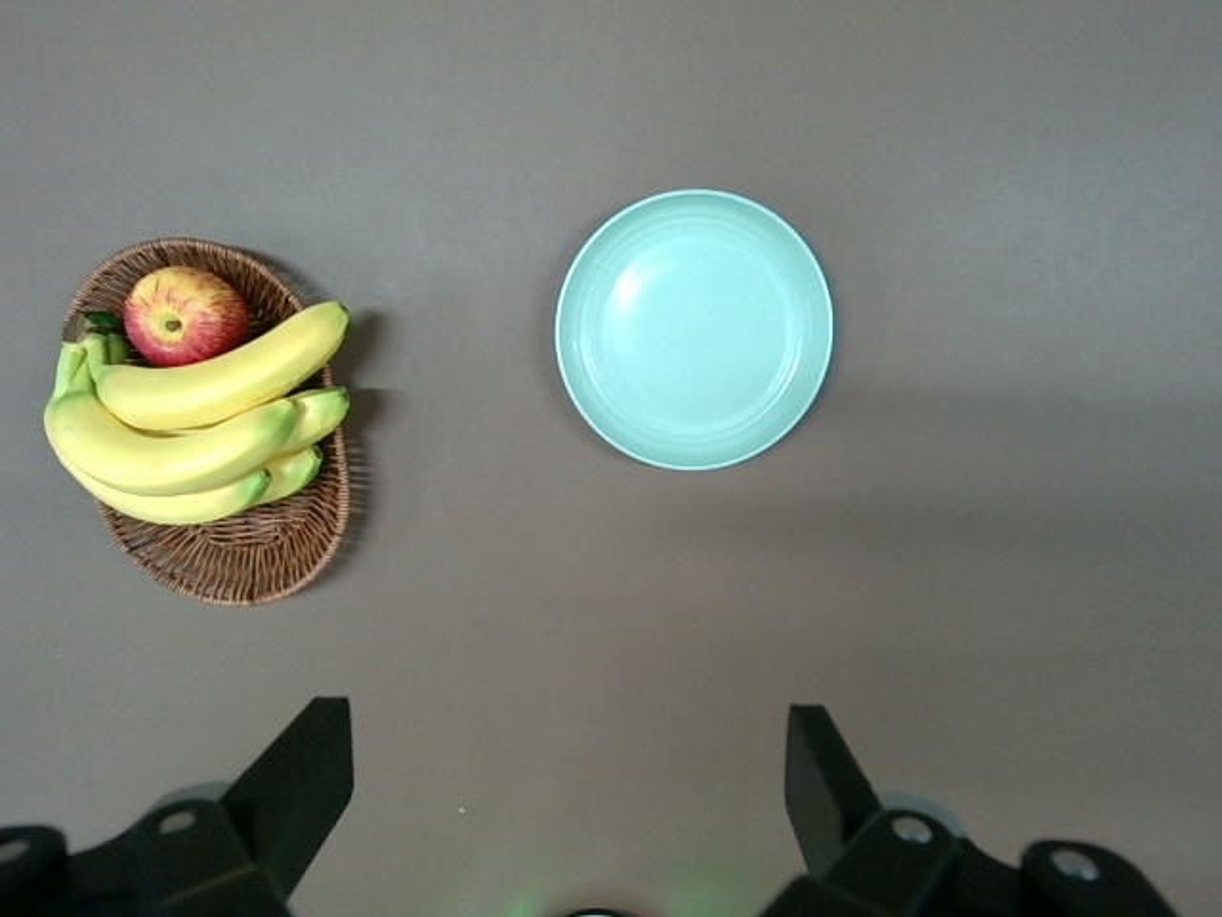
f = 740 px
Operator: If the hand sits mid-frame, which side of it, left or right, has more room to spare because of the brown wicker basket near (256, 554)?
Robot: right
Operator: Would the part of the brown wicker basket near (256, 554) survive a crop that discards the left half of the image?
Robot: no
